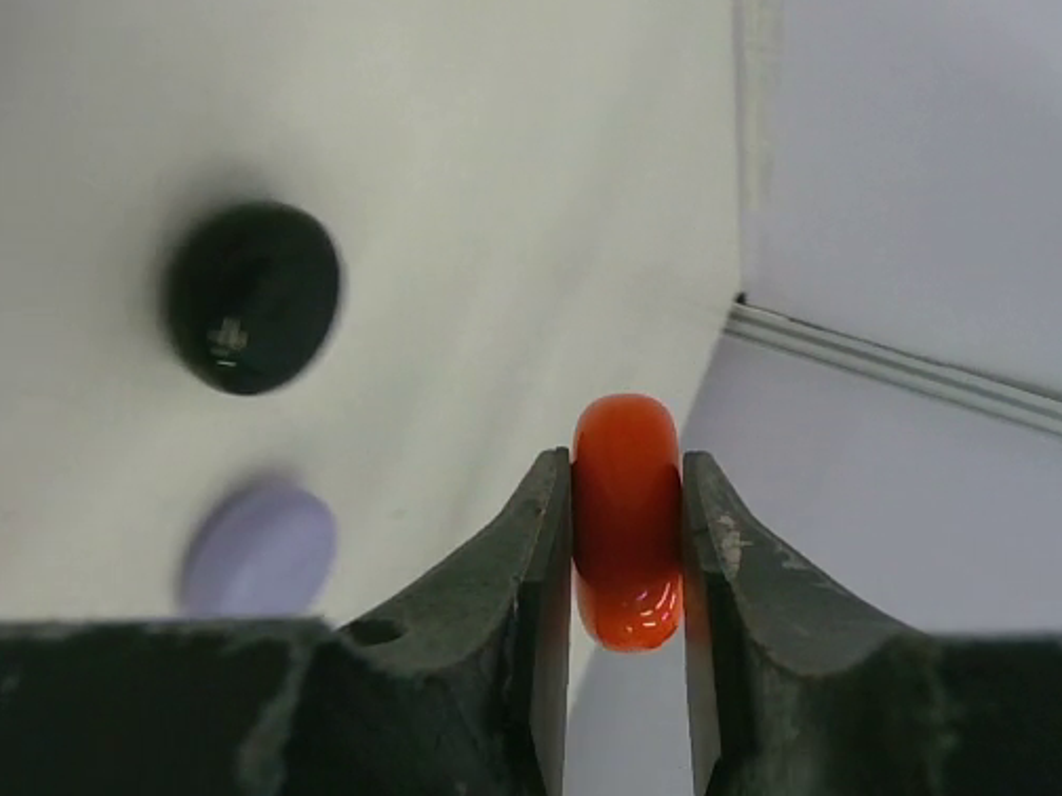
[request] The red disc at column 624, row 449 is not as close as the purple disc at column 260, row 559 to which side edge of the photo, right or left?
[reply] left
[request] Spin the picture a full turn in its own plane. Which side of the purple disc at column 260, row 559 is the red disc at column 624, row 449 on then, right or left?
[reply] right
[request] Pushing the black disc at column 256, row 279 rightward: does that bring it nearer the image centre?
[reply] yes
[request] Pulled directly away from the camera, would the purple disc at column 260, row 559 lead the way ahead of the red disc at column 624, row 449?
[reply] yes
